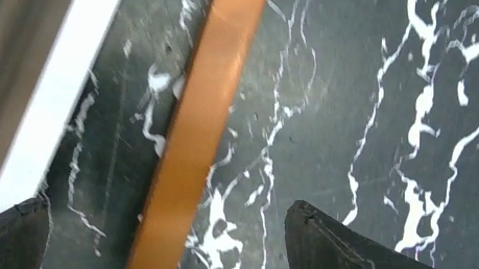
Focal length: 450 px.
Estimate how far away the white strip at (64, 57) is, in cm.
17.8
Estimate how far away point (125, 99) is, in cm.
19.9
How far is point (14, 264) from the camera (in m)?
0.118
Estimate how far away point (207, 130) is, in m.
0.188
